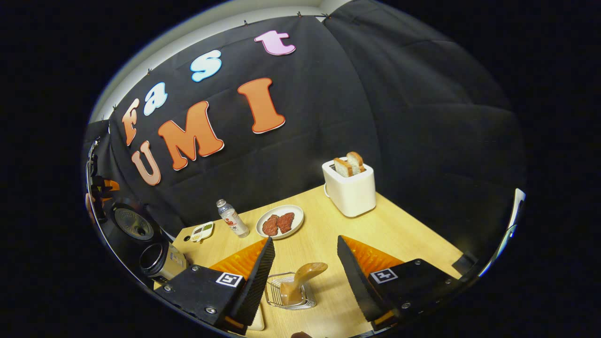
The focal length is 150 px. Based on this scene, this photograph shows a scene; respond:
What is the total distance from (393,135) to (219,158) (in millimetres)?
865

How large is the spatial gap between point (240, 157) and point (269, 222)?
0.372 metres

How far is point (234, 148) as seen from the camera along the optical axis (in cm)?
66.0

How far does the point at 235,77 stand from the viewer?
541 mm

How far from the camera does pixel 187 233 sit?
2.133 ft

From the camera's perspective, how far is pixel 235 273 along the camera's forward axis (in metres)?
0.072

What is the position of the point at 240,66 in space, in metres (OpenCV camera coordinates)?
(-0.301, -0.589, 0.523)

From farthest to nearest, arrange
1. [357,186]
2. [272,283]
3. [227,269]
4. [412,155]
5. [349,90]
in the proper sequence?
1. [349,90]
2. [412,155]
3. [357,186]
4. [272,283]
5. [227,269]

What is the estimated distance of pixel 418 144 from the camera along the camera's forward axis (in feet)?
1.654

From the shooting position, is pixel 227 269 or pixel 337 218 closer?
pixel 227 269

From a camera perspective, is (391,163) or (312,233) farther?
(391,163)

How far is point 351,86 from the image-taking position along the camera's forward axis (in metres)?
0.649

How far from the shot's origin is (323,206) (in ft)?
1.979

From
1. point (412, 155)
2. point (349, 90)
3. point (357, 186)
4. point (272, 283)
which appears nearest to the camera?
point (272, 283)

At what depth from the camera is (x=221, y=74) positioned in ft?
1.694

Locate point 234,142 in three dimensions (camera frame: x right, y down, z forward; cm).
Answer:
(-31.7, -15.8, 65.1)

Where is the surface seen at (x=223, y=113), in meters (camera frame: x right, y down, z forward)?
(-0.370, -0.314, 0.593)

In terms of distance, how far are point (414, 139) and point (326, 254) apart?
0.624 meters

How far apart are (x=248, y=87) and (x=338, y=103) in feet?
1.483

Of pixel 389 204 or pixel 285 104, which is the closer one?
pixel 389 204

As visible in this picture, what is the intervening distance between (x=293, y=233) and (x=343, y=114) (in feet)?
2.177

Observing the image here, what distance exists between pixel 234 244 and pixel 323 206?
1.349ft

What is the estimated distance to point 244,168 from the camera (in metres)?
0.702
